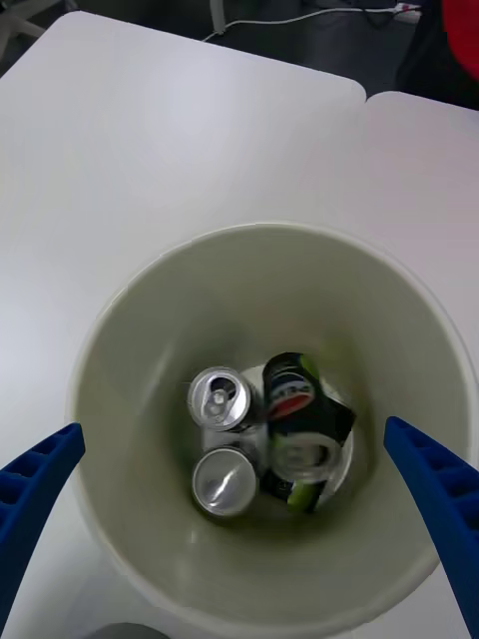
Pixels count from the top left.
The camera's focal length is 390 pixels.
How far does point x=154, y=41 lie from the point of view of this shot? The depth of point x=154, y=41 is 669 millimeters.
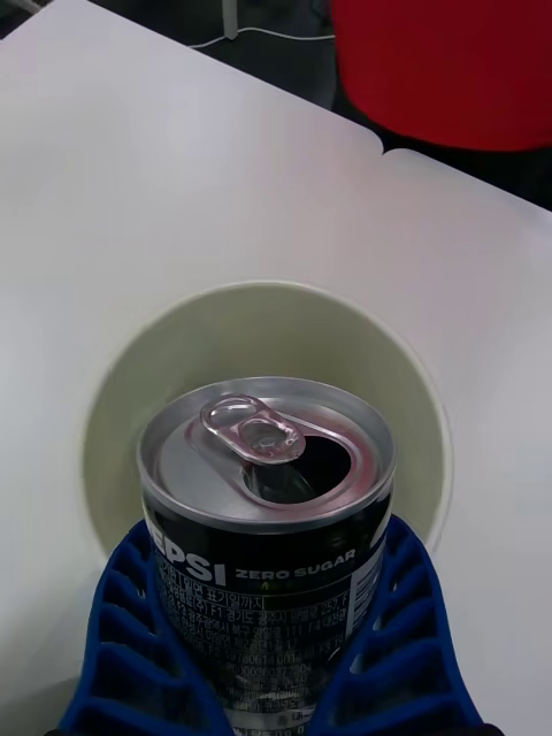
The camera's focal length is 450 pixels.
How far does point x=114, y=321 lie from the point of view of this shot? The depth of point x=114, y=321 is 519 millimeters.
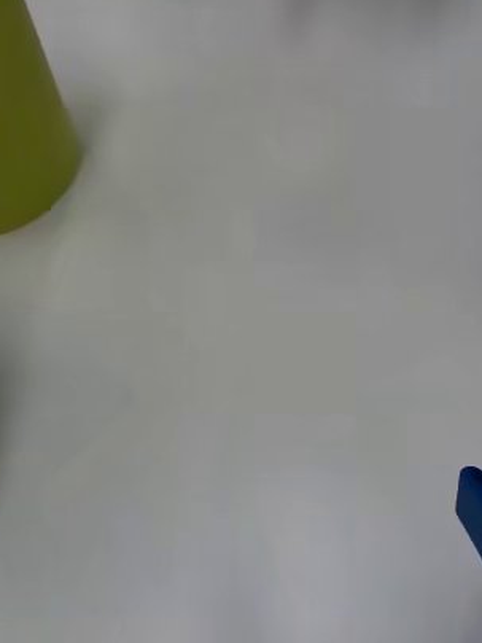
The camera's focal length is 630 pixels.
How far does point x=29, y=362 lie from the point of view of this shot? The depth of point x=29, y=362 is 464 millimeters.
